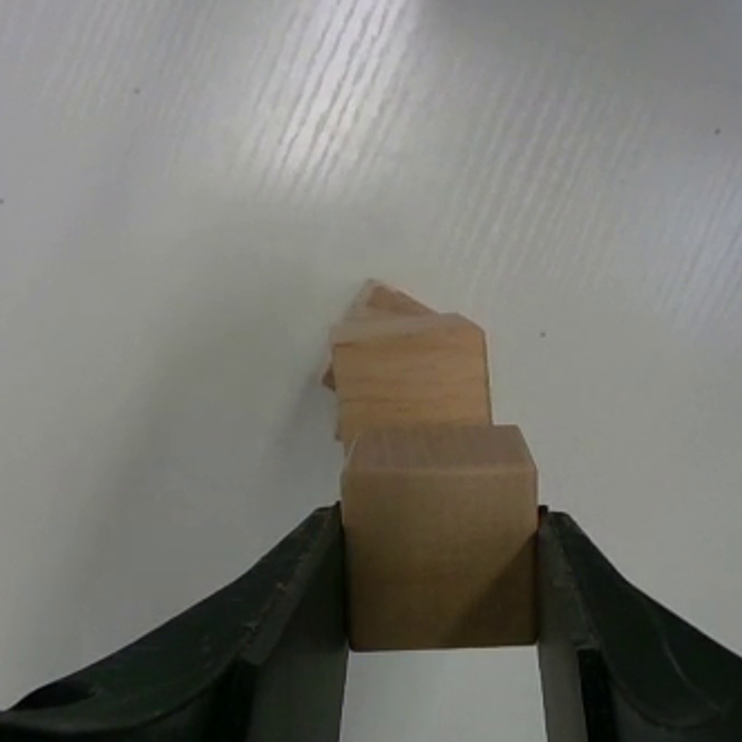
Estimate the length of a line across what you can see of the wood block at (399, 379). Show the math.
Physical size ≈ 2.9 cm
Edges: (338, 384), (485, 372)
Size in pixels = sqrt((485 - 338)^2 + (384 - 372)^2) = 147 px
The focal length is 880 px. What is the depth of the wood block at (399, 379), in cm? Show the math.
Distance from the camera = focal length * physical size / size in pixels = 880 * 2.9 / 147 = 17.4 cm
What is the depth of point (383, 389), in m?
0.17
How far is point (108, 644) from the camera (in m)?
0.29
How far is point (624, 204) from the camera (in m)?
0.29
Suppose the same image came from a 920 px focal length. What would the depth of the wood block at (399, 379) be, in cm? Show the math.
Distance from the camera = focal length * physical size / size in pixels = 920 * 2.9 / 147 = 18.1 cm
